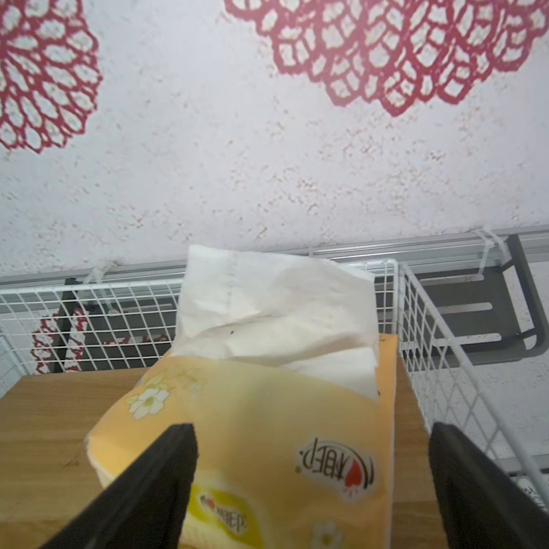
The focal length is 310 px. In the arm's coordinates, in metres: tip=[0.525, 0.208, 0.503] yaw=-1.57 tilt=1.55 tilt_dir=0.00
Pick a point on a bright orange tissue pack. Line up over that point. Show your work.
Bright orange tissue pack: pixel (295, 441)
Where the gripper would land: (318, 485)
Gap right in the picture ≈ -0.008 m
Gap up in the picture ≈ 0.013 m
Picture right, in the arm's axes = (cos(yaw), sin(yaw)) = (cos(-1.57), sin(-1.57)) = (0.001, -1.000)
Picture up, in the arm's axes = (-sin(yaw), cos(yaw)) = (1.000, 0.001)
Move = gap right * picture right + gap up * picture up = -0.008 * (0.001, -1.000) + 0.013 * (1.000, 0.001) = (0.013, 0.008) m
Goal = tip + move = (0.525, 0.208) + (0.013, 0.008) = (0.538, 0.216) m
Length of the move = sqrt(0.013^2 + 0.008^2) = 0.015 m
Lined up before moving (within 0.02 m)? 0.015 < 0.02, so yes
